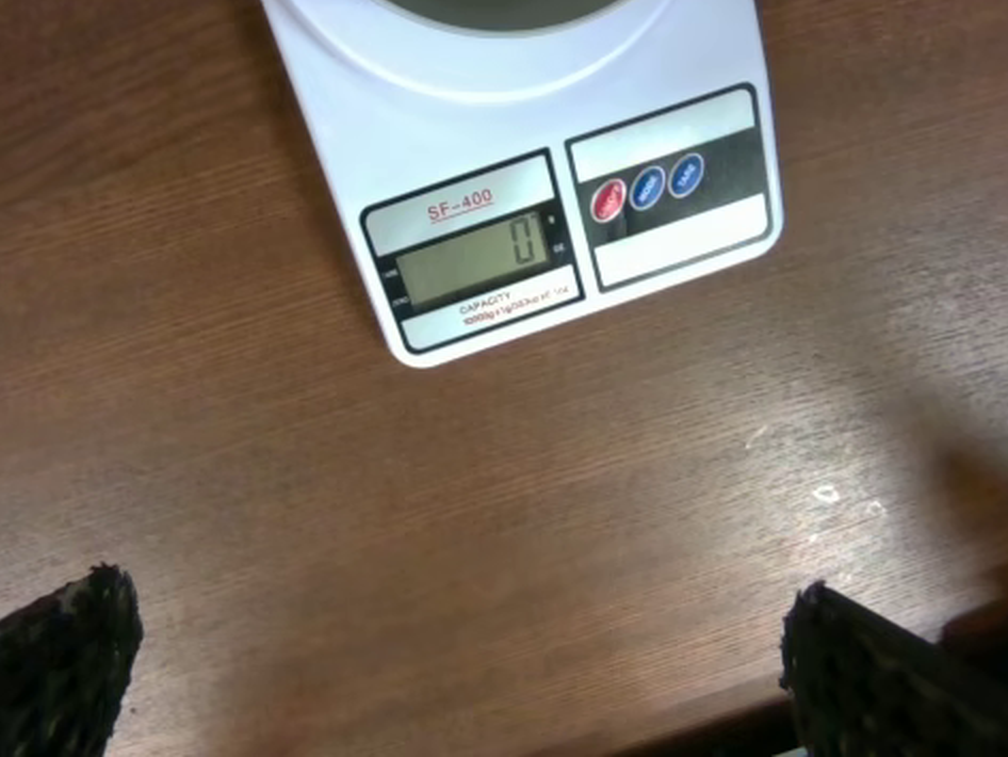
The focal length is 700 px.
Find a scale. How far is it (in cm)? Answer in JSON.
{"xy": [429, 86], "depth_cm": 21.6}
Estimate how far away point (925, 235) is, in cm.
27.7
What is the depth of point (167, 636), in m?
0.291
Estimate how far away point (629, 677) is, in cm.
31.9
